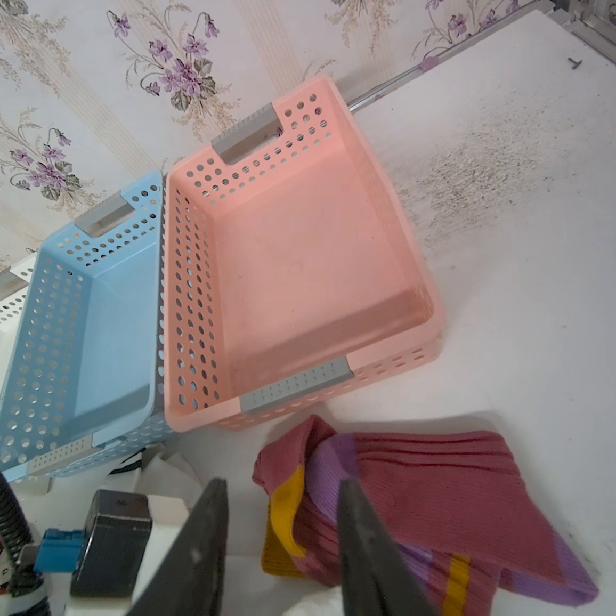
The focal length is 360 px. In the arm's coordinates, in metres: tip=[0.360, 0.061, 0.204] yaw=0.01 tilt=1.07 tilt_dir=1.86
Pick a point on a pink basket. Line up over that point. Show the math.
Pink basket: pixel (302, 304)
Where the gripper would land: (395, 513)
Gap right in the picture: about -0.067 m
Gap up in the picture: about 0.170 m
Picture right, in the arm's axes = (cos(yaw), sin(yaw)) = (cos(0.01), sin(0.01)) = (1.000, 0.010)
Picture up, in the arm's axes = (-sin(yaw), cos(yaw)) = (-0.010, 1.000)
Move = gap right * picture right + gap up * picture up = -0.067 * (1.000, 0.010) + 0.170 * (-0.010, 1.000) = (-0.069, 0.169) m
Target = tip + move = (0.360, 0.061) + (-0.069, 0.169) = (0.291, 0.230) m
Length of the move = sqrt((-0.069)^2 + 0.169^2) = 0.183 m
Lined up before the move (within 0.02 m)? 0.183 >= 0.02, so no
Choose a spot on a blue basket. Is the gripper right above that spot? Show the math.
Blue basket: pixel (79, 414)
Where the gripper would land: (395, 513)
Gap right in the picture: about -0.364 m
Gap up in the picture: about 0.099 m
Picture right, in the arm's axes = (cos(yaw), sin(yaw)) = (cos(0.01), sin(0.01)) = (1.000, 0.010)
Picture up, in the arm's axes = (-sin(yaw), cos(yaw)) = (-0.010, 1.000)
Move = gap right * picture right + gap up * picture up = -0.364 * (1.000, 0.010) + 0.099 * (-0.010, 1.000) = (-0.365, 0.095) m
Target = tip + move = (0.360, 0.061) + (-0.365, 0.095) = (-0.005, 0.156) m
Length of the move = sqrt((-0.365)^2 + 0.095^2) = 0.377 m
Lined up (within 0.02 m)? 0.377 >= 0.02, so no
